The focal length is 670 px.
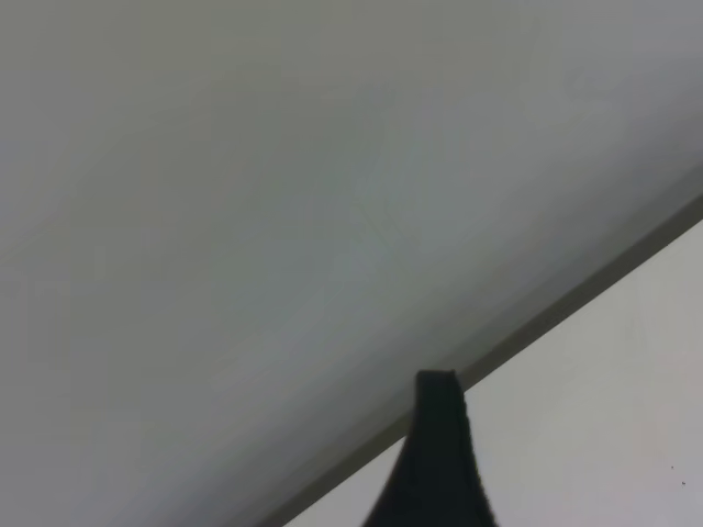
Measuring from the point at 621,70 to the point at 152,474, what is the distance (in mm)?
414

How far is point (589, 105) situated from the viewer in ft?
1.492

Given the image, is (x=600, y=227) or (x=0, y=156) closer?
(x=0, y=156)

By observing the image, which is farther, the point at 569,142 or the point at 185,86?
the point at 569,142

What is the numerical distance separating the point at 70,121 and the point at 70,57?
0.099 ft

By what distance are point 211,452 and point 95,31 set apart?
0.289 metres

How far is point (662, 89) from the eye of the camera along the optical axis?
0.481m

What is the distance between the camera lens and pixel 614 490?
0.405 meters

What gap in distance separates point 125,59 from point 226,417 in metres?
0.246

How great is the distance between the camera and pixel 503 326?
0.550 metres

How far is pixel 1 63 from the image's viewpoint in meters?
0.306

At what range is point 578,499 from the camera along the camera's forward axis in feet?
1.343

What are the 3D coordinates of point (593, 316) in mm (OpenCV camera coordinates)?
(165, 32, 476)

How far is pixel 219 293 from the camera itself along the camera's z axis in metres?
0.396

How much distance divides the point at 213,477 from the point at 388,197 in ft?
0.802

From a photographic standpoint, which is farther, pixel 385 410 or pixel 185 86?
pixel 385 410

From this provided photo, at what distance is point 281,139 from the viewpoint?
1.198 feet

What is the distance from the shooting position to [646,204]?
55.0 centimetres

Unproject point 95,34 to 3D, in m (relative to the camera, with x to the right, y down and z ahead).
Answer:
(-0.122, -0.110, 0.315)

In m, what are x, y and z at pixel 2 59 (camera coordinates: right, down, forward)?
(-0.161, -0.096, 0.306)

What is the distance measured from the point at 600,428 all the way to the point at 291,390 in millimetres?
207
